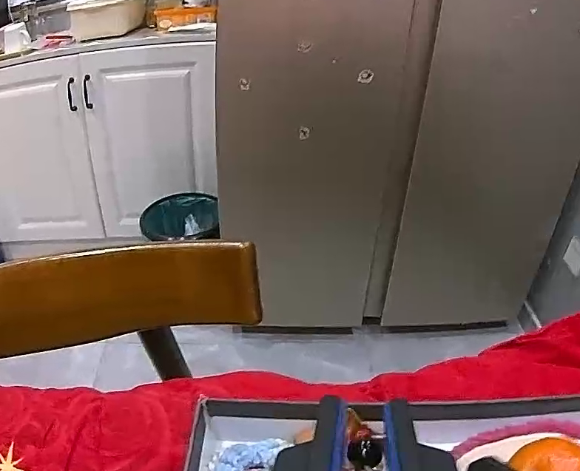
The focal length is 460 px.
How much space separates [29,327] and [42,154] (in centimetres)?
120.8

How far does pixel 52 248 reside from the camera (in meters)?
1.589

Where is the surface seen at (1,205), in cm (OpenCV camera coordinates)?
(-109.9, -14.2, 146.9)

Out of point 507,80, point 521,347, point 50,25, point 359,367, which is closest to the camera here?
point 521,347

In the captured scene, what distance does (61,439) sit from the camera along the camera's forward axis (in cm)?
22.8

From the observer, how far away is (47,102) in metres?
1.275

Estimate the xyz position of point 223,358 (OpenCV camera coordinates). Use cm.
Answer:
(-19.6, 34.3, 125.2)

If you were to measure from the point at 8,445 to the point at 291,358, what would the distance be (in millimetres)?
1075

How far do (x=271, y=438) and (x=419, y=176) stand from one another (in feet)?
2.920

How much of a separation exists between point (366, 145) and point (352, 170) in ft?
0.223

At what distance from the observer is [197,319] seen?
38.6 cm

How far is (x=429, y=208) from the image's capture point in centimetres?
106.2

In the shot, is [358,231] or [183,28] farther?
[183,28]

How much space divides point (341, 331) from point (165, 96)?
892mm

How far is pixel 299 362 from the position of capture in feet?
4.060

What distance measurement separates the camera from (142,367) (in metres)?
1.215

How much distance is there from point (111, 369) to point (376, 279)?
0.800 m

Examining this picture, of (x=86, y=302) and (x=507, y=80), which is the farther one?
(x=507, y=80)

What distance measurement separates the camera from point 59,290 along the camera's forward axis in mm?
385

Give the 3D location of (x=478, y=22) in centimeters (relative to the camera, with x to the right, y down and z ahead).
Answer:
(36.8, -45.5, 81.3)

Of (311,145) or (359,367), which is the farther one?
(359,367)

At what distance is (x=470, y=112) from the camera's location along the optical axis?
0.924 m

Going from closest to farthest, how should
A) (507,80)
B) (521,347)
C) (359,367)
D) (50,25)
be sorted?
(521,347)
(507,80)
(359,367)
(50,25)
